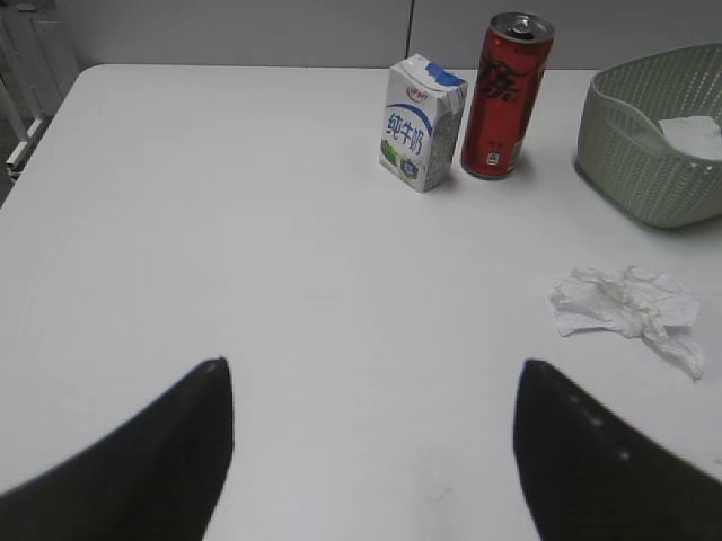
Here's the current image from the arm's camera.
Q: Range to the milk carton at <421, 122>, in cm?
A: 46.4
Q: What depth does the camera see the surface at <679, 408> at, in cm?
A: 37.3
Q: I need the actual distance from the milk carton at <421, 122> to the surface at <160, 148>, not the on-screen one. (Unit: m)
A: 0.262
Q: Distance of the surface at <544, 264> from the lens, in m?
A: 0.460
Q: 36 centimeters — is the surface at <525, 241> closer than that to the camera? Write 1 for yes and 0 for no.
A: 0
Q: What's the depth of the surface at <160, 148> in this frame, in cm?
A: 55.0
